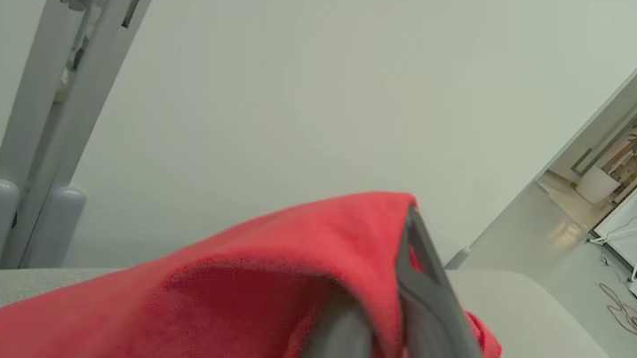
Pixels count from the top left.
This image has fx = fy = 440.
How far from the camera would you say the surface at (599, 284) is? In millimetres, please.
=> 2784 millimetres.
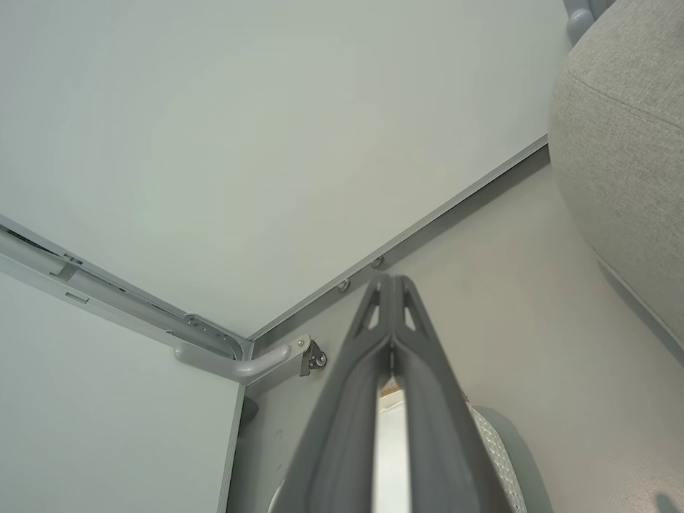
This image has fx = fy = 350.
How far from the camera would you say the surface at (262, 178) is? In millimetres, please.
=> 640 millimetres.
